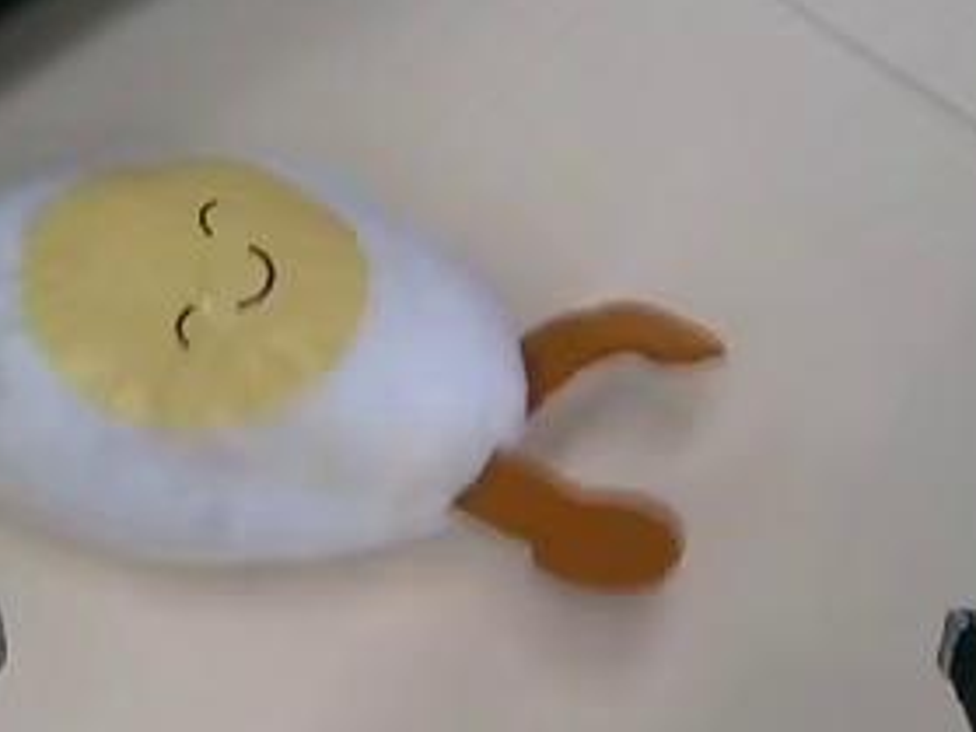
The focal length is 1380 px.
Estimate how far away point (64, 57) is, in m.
0.209
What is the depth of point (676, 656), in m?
0.184
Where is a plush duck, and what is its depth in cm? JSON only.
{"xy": [197, 362], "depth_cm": 17.4}
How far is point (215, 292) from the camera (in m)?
0.177
